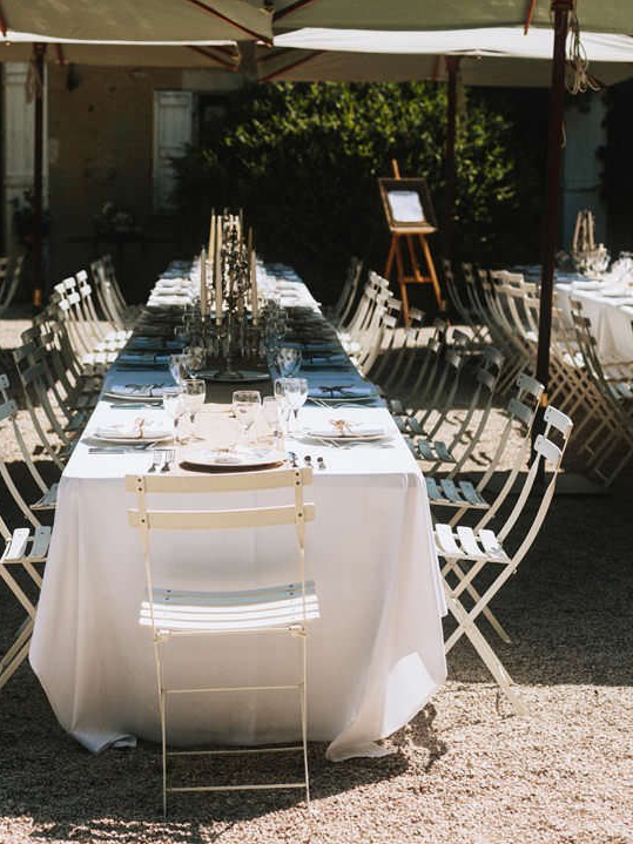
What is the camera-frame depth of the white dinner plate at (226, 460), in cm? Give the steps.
Edges: (180, 460), (287, 460)
Real span parallel to the image plane ~ 31.0 cm
Span in the image = 287 - 180 = 107 px
Focal length ~ 1450 px
Distance from the camera = focal length * real span / span in the image = 1450 * 31.0 / 107 = 420.1 cm
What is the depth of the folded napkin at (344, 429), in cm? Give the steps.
Edges: (312, 429), (386, 431)
Real span parallel to the image plane ~ 23.2 cm
Span in the image = sqrt((386 - 312)**2 + (431 - 429)**2) = 74 px
Distance from the camera = focal length * real span / span in the image = 1450 * 23.2 / 74 = 454.6 cm
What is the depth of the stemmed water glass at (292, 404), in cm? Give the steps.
Edges: (288, 377), (288, 433)
Real span parallel to the image plane ~ 18.4 cm
Span in the image = 433 - 377 = 56 px
Distance from the camera = focal length * real span / span in the image = 1450 * 18.4 / 56 = 476.4 cm
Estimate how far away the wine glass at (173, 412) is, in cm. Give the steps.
Edges: (171, 387), (178, 439)
Real span parallel to the image plane ~ 17.1 cm
Span in the image = sqrt((178 - 171)**2 + (439 - 387)**2) = 52 px
Distance from the camera = focal length * real span / span in the image = 1450 * 17.1 / 52 = 476.8 cm
